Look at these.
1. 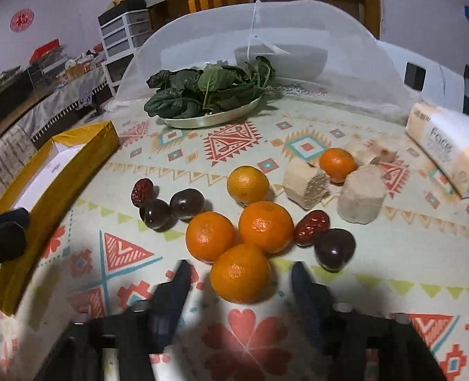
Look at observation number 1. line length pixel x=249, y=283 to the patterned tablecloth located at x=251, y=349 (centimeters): 4.5
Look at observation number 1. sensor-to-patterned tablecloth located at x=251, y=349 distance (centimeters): 10.1
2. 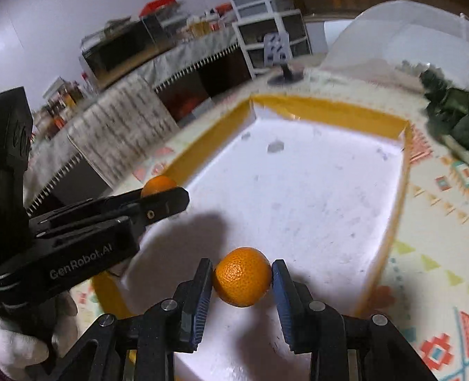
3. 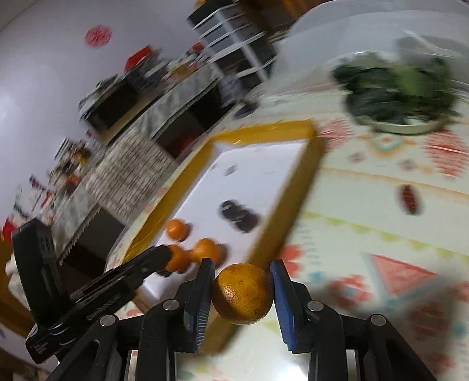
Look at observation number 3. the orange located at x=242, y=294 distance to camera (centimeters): 9.3
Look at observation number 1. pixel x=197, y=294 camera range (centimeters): 13.1
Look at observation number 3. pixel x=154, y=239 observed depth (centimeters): 35.5
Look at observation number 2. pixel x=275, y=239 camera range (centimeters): 18.1
